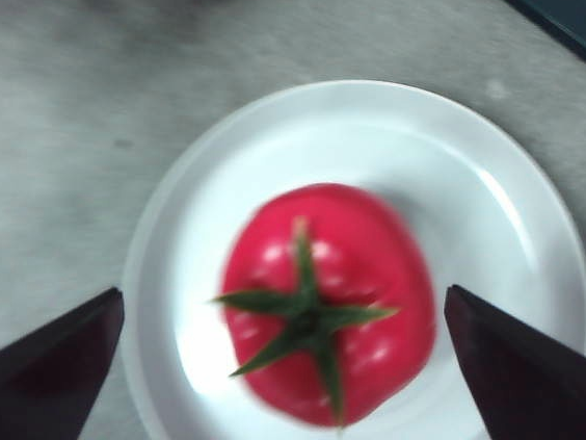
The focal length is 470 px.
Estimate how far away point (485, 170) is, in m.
0.196
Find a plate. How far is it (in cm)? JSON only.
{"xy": [489, 222], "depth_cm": 19.5}
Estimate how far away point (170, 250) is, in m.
0.223
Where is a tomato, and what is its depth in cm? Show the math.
Pixel: (328, 296)
Opposite edges: (300, 189), (355, 420)
Span in pixels = sqrt((355 - 300)^2 + (420 - 189)^2) = 237 px
Real span ≈ 7.6 cm
Depth = focal length * real span / span in pixels = 470 * 7.6 / 237 = 15.1 cm
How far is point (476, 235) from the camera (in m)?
0.195
